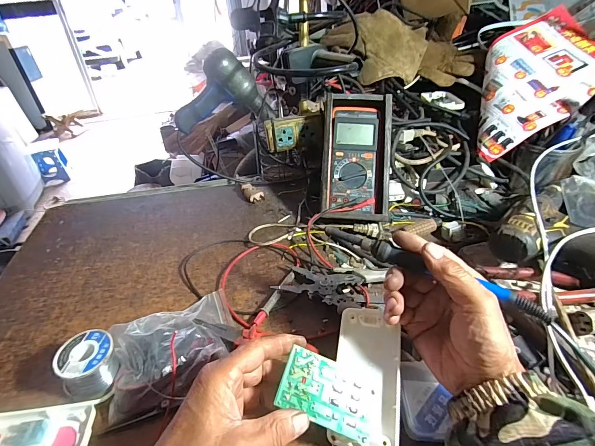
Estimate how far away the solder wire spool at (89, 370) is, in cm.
34.0
